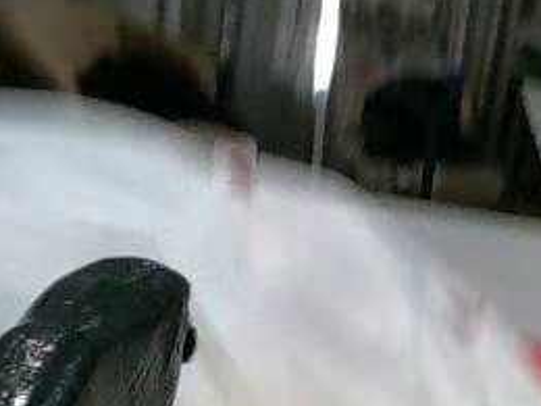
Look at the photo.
- What distance separates the surface at (42,196) from the camera?
A. 38.2 cm
B. 20.9 cm
- B.
- What's the distance to the surface at (102,196) from the camera position?
A. 37.7 cm
B. 21.4 cm
- B.
- Depth estimate for the surface at (100,350), please.
A. 7.6 cm
B. 16.0 cm
C. 3.6 cm
- A.
- From this vantage point, how far off is the surface at (263,203)?
A. 24.0 cm
B. 82.2 cm
C. 44.4 cm
- A.
